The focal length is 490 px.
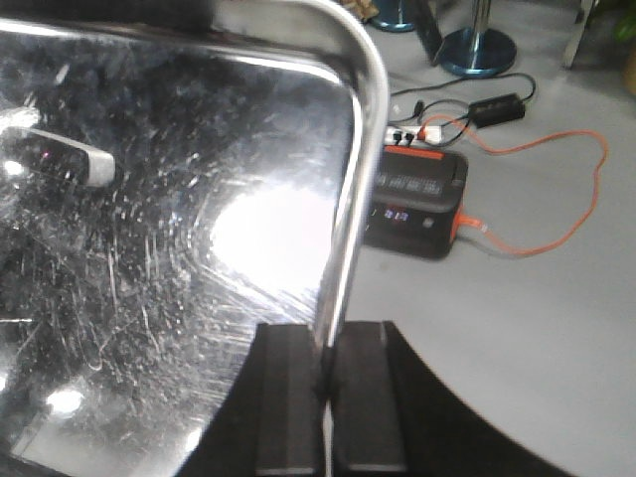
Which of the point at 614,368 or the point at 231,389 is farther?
the point at 614,368

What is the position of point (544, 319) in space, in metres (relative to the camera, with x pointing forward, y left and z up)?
(1.097, -0.505, -0.217)

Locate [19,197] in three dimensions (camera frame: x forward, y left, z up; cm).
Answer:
(23.8, 14.3, 1.2)

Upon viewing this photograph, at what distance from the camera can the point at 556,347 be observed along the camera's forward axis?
4.174 ft

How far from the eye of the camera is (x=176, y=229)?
0.211 meters

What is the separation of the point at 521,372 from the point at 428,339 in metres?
0.504

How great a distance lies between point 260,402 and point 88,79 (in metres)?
0.208

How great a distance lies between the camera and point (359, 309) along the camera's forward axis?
1.688 meters

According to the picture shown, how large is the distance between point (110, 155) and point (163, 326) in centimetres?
9.0

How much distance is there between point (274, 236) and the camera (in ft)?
0.655

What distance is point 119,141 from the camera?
232mm

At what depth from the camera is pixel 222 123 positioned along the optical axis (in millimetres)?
224

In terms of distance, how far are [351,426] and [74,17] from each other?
24.4 cm

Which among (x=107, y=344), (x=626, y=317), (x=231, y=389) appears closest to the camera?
(x=231, y=389)

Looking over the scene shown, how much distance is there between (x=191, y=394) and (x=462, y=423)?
13.7 centimetres

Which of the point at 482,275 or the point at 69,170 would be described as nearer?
the point at 69,170

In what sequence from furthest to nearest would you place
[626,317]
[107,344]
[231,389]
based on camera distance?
[626,317] → [107,344] → [231,389]

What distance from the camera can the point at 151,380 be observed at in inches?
7.53

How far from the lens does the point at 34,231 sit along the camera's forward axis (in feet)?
0.762

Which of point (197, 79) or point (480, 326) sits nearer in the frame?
point (197, 79)

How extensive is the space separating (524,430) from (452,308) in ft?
1.106

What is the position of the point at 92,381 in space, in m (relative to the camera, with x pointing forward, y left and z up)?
(0.198, 0.090, -0.064)

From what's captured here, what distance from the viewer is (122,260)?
21.2 centimetres
